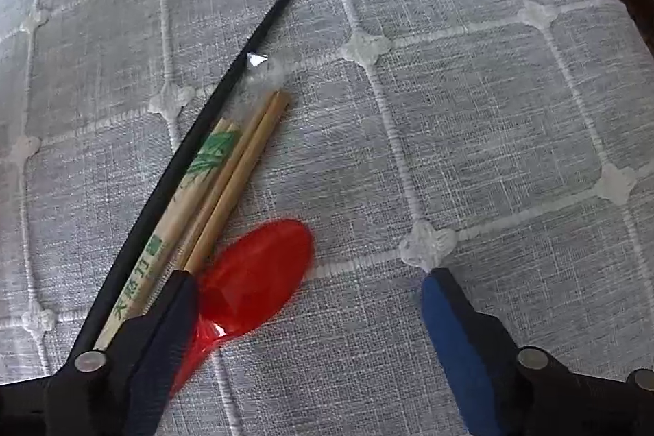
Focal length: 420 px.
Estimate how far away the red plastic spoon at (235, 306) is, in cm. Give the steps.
Physical span ≈ 2.3 cm
Edge pixels: (207, 270), (254, 329)
Span in the image = √((254 − 207)² + (329 − 270)²) = 75 px
Distance = focal length × physical span / span in the image = 420 × 2.3 / 75 = 12.9 cm
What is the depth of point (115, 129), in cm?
14.3
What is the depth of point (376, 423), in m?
0.11
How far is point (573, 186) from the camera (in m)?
0.12
